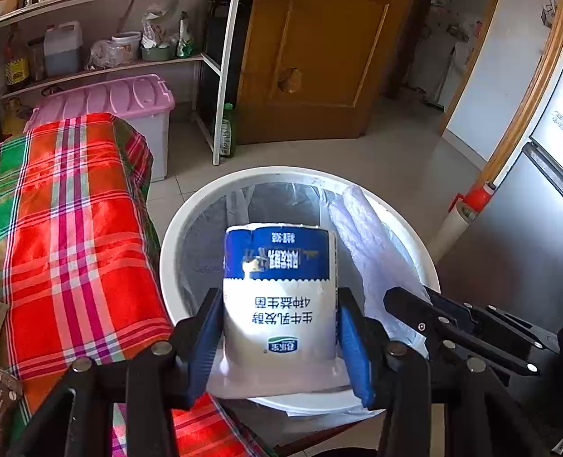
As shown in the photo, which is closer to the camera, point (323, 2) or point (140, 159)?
point (140, 159)

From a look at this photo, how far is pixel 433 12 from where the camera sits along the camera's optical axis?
6.431 feet

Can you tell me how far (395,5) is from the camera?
3.067 feet

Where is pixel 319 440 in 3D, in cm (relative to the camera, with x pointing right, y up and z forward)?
(5.6, -30.7, 31.5)

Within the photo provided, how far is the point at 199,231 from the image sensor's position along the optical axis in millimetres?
248

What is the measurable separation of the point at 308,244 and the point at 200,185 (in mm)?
983

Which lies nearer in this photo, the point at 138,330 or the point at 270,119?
the point at 138,330

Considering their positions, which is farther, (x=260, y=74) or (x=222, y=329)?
(x=260, y=74)

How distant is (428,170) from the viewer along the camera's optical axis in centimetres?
154.7

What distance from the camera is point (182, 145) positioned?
1155 millimetres

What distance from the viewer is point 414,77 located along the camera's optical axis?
2.507m

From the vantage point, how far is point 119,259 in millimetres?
180

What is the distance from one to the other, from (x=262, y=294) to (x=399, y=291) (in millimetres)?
100

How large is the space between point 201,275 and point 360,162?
1280mm

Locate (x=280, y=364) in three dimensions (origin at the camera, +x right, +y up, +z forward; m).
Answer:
(0.000, -0.048, 0.090)

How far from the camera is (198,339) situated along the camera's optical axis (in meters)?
0.078

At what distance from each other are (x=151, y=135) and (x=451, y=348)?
36.21 inches

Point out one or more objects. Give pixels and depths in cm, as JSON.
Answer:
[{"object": "white bin", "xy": [424, 257], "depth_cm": 24.5}, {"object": "yogurt cup", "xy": [279, 296], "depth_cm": 9.3}, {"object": "table", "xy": [55, 228], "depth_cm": 18.2}]
